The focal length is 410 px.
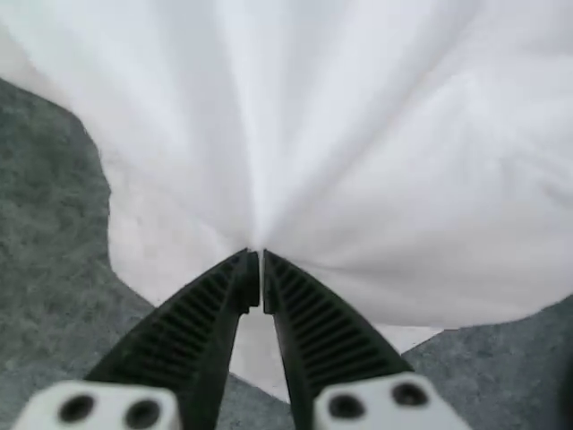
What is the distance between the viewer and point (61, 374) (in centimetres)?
17.6

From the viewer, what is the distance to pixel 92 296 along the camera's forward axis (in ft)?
0.514

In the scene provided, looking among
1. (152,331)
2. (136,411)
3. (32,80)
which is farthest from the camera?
(32,80)

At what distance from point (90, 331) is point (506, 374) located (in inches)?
6.63

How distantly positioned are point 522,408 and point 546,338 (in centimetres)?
4.0

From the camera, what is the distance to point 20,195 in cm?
13.9

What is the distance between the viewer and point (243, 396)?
0.579 ft

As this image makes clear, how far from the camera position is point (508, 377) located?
16.5cm

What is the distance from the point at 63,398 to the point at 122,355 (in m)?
0.015

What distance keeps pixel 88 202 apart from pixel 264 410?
4.53 inches

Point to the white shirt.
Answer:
[358,134]

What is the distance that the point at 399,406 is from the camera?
0.075m

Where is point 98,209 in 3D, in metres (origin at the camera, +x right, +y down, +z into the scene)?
(-0.063, -0.001, 0.140)

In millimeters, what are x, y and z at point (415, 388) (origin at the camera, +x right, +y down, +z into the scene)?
(26, 34, 78)

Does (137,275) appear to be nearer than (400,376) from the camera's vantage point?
No

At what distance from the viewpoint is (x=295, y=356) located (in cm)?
9.2

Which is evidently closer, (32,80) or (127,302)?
(32,80)

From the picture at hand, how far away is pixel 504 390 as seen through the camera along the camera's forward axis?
16.9 cm
